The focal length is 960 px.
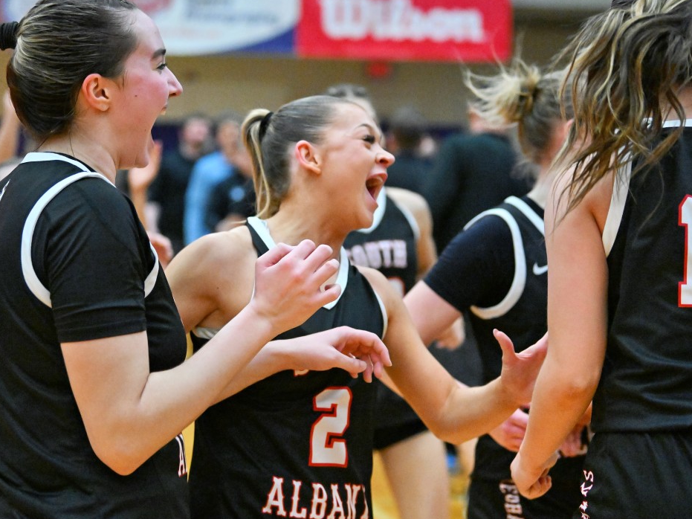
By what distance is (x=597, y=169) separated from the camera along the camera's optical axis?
1780 millimetres

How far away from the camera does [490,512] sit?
2.87m

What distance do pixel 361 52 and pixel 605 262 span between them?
32.3 feet

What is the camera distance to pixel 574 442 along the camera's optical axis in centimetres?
272

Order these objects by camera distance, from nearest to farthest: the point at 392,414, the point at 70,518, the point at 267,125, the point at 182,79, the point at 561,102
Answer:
1. the point at 70,518
2. the point at 561,102
3. the point at 267,125
4. the point at 392,414
5. the point at 182,79

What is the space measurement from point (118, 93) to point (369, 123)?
1.02m

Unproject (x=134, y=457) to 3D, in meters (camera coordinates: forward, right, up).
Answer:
(1.64, -0.36, -0.34)

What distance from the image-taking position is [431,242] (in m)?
4.32

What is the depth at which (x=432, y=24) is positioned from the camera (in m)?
11.5

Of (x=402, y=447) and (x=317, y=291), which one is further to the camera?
(x=402, y=447)

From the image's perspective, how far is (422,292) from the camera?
2890 mm

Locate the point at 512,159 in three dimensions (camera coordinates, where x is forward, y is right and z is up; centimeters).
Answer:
(567, 97, 59)

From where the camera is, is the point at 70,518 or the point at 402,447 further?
the point at 402,447

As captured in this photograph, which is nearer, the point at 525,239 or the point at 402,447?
the point at 525,239

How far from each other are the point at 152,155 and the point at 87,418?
183 centimetres

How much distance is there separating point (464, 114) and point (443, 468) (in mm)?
11344

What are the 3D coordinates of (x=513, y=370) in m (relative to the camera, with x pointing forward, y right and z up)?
(2.25, 0.39, -0.26)

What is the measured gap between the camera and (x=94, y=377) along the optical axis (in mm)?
1582

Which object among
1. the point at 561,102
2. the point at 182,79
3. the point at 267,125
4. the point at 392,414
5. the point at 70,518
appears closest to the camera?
the point at 70,518

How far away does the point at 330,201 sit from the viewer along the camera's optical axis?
102 inches

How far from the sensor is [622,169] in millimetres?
1800

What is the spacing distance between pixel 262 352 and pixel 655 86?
97 cm

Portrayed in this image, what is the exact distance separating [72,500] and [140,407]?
0.71ft
